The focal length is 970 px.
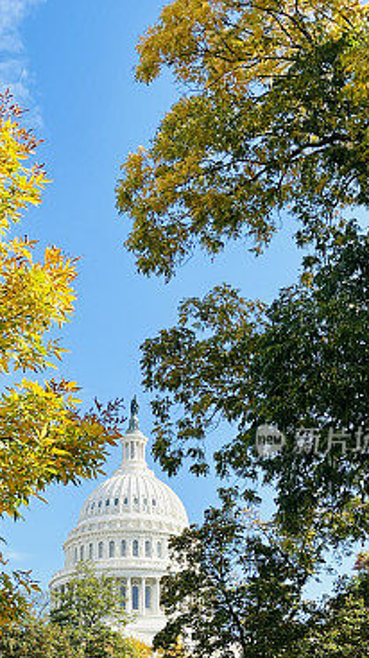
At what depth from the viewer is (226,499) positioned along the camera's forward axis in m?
25.4

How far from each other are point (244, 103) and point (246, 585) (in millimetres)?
13895

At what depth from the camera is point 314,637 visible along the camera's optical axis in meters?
22.9

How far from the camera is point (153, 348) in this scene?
15579 mm

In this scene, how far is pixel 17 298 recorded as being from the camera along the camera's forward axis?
6882 millimetres

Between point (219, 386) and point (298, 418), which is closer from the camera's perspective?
point (298, 418)

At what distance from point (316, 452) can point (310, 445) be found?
0.13 meters

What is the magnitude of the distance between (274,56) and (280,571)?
43.7 ft

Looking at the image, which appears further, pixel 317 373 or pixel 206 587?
pixel 206 587

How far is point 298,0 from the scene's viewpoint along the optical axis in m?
15.1

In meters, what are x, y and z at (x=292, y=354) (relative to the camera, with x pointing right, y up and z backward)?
(1.34, -0.33, -12.29)

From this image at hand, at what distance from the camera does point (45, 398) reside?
21.6 ft

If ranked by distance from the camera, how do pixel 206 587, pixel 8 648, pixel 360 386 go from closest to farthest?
pixel 360 386
pixel 206 587
pixel 8 648

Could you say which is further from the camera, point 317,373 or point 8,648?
point 8,648

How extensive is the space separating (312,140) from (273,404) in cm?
456

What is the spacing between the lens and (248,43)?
15529 mm

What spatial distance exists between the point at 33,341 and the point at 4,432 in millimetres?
806

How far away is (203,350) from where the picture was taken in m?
15.2

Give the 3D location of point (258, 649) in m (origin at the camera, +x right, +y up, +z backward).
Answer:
(1.84, -7.84, -23.21)

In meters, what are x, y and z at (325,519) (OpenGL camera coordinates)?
(2.75, -3.74, -18.98)

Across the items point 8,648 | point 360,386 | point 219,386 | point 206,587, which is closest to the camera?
point 360,386

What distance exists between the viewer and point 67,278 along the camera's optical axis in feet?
23.3

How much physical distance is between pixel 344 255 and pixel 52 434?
7.28 meters
